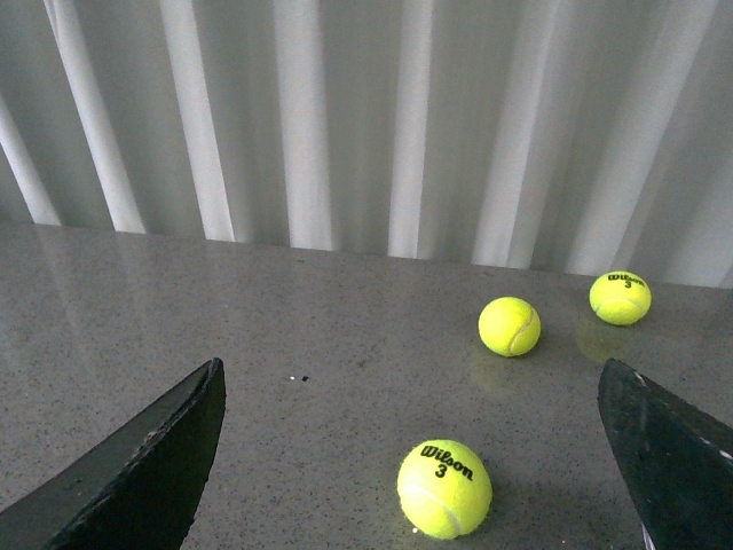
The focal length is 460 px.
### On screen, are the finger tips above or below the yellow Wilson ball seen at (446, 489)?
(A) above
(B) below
A

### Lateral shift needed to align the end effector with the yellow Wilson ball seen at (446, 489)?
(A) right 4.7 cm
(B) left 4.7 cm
A

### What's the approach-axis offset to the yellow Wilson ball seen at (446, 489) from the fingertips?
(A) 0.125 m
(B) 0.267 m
A

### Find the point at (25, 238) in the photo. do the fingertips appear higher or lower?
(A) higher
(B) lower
B

